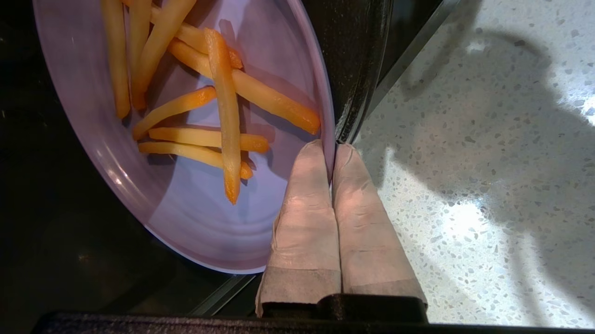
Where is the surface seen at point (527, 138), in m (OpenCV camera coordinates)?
(0.118, -0.015, 0.153)

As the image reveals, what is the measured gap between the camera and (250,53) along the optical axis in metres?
0.147

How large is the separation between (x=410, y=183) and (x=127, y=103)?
191mm

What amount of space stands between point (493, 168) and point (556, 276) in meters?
0.071

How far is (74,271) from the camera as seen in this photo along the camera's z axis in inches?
9.32

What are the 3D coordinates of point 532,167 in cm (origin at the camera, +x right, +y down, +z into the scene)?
(12.3, 0.0, 15.6)

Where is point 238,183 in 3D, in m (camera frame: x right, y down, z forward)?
(-0.032, 0.008, 0.158)

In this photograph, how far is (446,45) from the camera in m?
0.159

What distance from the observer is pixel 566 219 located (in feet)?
0.511

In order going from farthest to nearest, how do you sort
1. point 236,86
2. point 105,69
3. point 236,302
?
point 236,302 → point 105,69 → point 236,86

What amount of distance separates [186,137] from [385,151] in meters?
0.125

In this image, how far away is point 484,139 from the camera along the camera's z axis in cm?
16.4

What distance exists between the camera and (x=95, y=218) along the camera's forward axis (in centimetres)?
25.3

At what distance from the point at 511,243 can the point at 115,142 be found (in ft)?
0.864

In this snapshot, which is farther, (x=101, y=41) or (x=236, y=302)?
(x=236, y=302)

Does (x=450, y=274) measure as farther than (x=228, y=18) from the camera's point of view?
Yes

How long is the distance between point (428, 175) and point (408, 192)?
1.8 cm

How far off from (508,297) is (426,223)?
6.5 centimetres

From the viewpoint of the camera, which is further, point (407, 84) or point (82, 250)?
point (82, 250)

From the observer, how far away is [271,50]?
0.457 feet

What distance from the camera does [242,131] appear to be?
0.167 m

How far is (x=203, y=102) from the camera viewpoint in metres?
0.164

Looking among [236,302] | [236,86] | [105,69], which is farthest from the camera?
[236,302]
